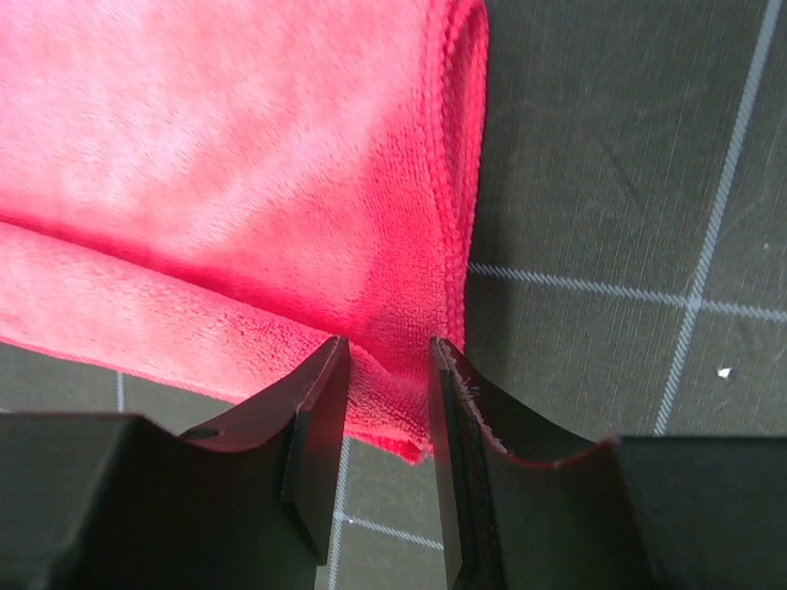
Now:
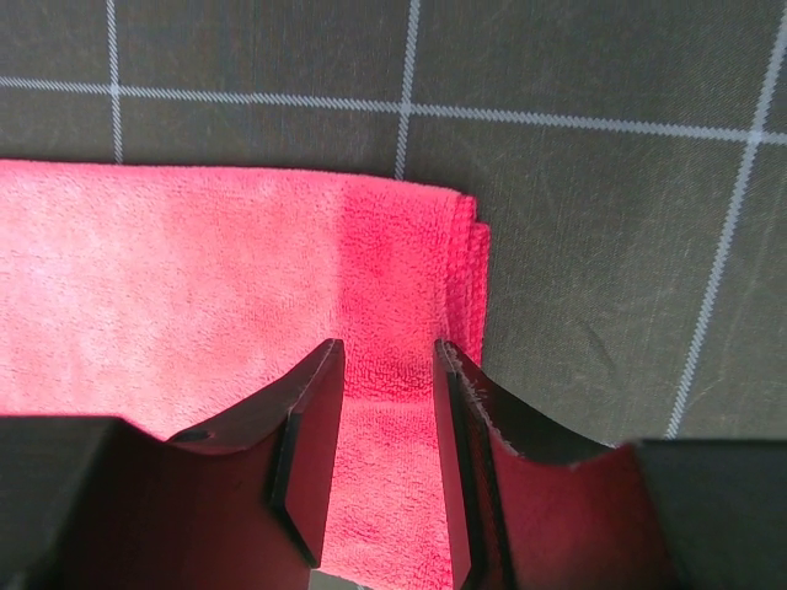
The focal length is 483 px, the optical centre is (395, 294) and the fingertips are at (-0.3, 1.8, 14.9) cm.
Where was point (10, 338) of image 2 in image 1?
out of view
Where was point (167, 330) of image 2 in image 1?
[146, 156]
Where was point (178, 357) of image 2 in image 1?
[156, 184]
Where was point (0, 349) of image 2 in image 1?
out of view
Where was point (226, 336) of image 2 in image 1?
[204, 156]
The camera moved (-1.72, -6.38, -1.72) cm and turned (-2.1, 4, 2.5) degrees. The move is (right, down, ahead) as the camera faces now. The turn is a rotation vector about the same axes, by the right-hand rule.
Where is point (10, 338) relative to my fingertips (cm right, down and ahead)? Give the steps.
Match in image 1: out of view, so can't triangulate
Depth by eye ≈ 19.5 cm
Right of the camera ≈ -15.8 cm
Down from the camera ≈ 1.8 cm
From the fingertips = (right, down, depth) - fingertips = (-15.8, 1.8, 19.5) - (-0.3, 1.8, 14.9) = (-15.5, 0.0, 4.6) cm
If I closed now, would that point be between the fingertips? no
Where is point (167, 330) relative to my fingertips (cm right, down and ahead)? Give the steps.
Match in image 1: (146, 156)
Lens distortion: small
Without the rotation = (146, 156) rotated by (2.1, -4, -2.5) degrees = (92, 143)
Shift in y = 143 - 330 = -187 px
Pixels from centre = 143 - 294 = -151 px
Depth = (focal length × move down - pixels from centre × move ahead) / shift = (483 × (-6.38) - (-151) × (-1.72)) / (-187) = (-3081.54 - 259.72) / (-187) = -3341.26 / (-187) = 17.9 cm
Right of the camera = (x - centre x) × depth / focal length = (167 - 395) × 17.9 / 483 = -8.4 cm
Down from the camera = (y - centre y) × depth / focal length = (330 - 294) × 17.9 / 483 = 1.3 cm
From the fingertips = (right, down, depth) - fingertips = (-8.4, 1.3, 17.9) - (-0.3, 1.8, 14.9) = (-8.1, -0.5, 3.0) cm
If I closed now, would that point be between the fingertips? no
